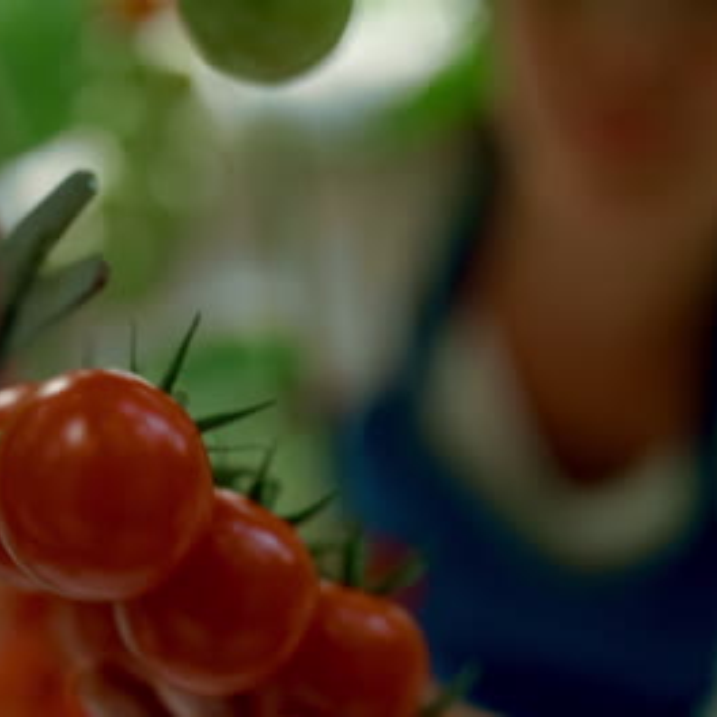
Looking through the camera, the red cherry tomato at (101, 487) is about 31 centimeters away.
